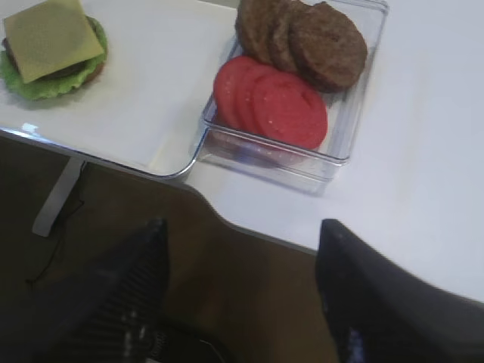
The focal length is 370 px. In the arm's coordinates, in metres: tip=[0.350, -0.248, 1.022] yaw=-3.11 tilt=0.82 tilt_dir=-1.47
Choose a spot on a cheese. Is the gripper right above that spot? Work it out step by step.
Cheese: at (51, 37)
Where the gripper would land: (266, 332)
Error right in the image ≈ -0.209 m
Error up in the image ≈ 0.256 m
Image right, in the arm's axes = (cos(yaw), sin(yaw)) = (cos(-3.11), sin(-3.11)) = (-1.000, -0.032)
Image up, in the arm's axes = (-sin(yaw), cos(yaw)) = (0.032, -1.000)
Move = error right * image right + error up * image up = -0.209 * (-1.000, -0.032) + 0.256 * (0.032, -1.000) = (0.217, -0.249) m
Goal = tip + move = (0.350, -0.248) + (0.217, -0.249) = (0.567, -0.497) m
Distance to move = sqrt(0.217^2 + (-0.249)^2) = 0.330 m
Lined up (within 0.02 m)? 0.330 >= 0.02, so no
